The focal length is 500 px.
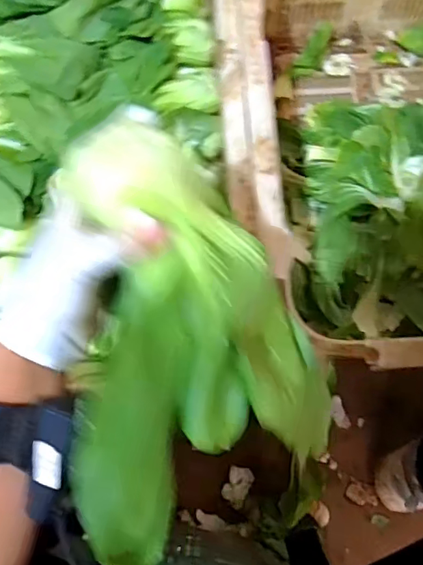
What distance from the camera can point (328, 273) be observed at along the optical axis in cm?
69.1

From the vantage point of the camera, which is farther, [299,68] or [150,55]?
[299,68]

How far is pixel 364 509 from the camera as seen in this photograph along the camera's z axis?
702 mm

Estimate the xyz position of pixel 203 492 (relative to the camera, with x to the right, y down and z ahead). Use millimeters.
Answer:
(-11, 294, 709)

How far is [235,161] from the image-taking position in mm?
474

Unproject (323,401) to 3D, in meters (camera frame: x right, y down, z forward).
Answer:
(0.073, 0.078, 0.330)

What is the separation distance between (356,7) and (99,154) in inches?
30.09

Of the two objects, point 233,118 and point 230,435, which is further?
point 233,118

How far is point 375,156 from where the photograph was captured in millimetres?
727

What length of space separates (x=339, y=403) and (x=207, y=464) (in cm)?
20.9

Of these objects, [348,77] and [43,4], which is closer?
[43,4]

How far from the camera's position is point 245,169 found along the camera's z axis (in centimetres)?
46.7

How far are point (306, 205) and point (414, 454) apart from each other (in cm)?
38.3

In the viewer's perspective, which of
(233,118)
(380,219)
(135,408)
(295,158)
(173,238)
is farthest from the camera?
(295,158)

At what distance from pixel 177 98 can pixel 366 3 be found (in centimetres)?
48.1

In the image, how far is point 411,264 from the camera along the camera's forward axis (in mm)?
677

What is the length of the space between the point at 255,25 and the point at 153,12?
0.16m

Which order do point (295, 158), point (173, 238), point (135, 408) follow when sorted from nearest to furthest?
point (135, 408), point (173, 238), point (295, 158)

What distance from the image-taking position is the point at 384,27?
0.91 metres

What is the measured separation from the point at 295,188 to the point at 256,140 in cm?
32.3

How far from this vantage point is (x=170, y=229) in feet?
0.90

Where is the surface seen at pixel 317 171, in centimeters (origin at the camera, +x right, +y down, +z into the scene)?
(16.0, -16.7, 76.2)

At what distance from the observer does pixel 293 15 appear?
2.874 ft
